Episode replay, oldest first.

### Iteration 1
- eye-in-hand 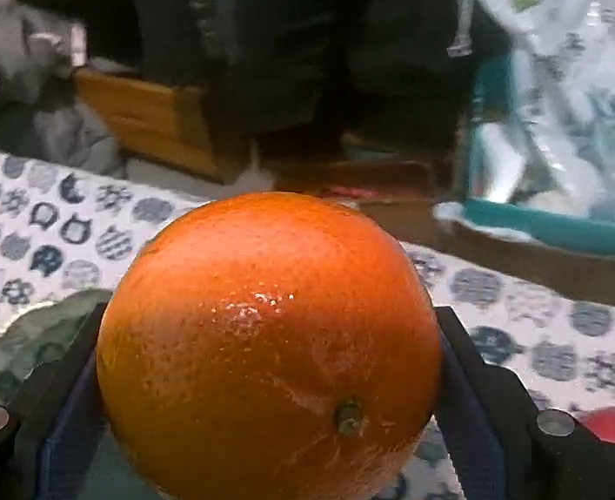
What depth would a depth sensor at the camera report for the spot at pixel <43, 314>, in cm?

I'd say 44.9 centimeters.

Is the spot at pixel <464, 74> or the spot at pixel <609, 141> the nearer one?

The spot at pixel <609, 141> is nearer.


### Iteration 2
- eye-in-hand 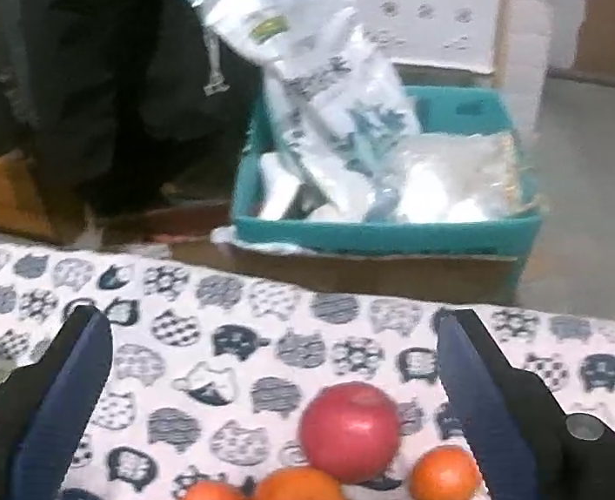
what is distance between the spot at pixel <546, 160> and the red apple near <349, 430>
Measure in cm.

Best guess: 110.1 centimeters.


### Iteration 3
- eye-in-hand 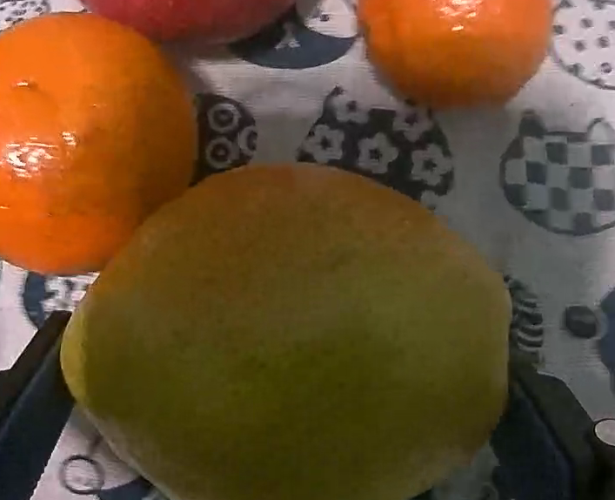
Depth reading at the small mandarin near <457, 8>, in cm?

About 10.3 centimeters from the camera.

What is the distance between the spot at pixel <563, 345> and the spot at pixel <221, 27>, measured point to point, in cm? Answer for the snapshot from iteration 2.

The distance is about 45.9 centimeters.

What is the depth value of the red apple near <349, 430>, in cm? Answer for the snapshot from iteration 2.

Looks like 33.7 centimeters.

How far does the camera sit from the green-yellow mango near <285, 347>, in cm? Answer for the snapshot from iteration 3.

Depth: 7.7 centimeters.

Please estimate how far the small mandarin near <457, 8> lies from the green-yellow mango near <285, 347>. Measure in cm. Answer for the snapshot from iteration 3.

My estimate is 7.8 centimeters.

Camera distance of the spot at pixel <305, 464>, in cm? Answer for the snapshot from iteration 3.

Around 7.8 centimeters.

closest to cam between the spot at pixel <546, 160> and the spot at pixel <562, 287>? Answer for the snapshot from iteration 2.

The spot at pixel <562, 287>.

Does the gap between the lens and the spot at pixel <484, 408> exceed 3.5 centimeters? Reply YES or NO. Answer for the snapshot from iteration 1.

YES.

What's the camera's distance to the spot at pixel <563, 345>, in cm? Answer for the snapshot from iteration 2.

Around 40.6 centimeters.

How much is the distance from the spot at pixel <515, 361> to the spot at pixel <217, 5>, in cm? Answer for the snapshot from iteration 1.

The distance is about 51.1 centimeters.

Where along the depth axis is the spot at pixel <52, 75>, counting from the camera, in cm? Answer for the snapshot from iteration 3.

I'd say 9.6 centimeters.

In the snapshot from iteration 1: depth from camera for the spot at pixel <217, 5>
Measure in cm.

Estimated at 59.6 centimeters.

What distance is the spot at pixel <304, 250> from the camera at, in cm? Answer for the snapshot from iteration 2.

It's 59.2 centimeters away.

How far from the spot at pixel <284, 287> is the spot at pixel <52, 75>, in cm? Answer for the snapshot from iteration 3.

Around 6.4 centimeters.

